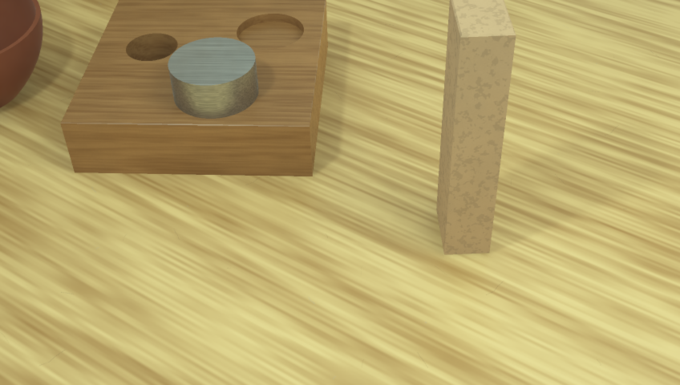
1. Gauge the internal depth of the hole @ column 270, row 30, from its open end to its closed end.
0.007 m
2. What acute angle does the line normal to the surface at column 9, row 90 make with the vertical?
58°
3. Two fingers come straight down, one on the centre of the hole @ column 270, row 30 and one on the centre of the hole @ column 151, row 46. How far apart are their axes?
0.083 m
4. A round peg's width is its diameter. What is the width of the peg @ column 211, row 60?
0.055 m
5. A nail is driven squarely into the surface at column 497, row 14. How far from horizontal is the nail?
90°
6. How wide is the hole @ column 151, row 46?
0.036 m
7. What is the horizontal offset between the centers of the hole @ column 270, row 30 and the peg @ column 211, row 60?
0.081 m
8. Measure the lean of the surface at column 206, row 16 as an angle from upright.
90°
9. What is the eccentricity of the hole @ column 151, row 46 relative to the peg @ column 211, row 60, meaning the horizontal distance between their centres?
0.077 m
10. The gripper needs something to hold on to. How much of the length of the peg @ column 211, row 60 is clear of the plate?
0.025 m
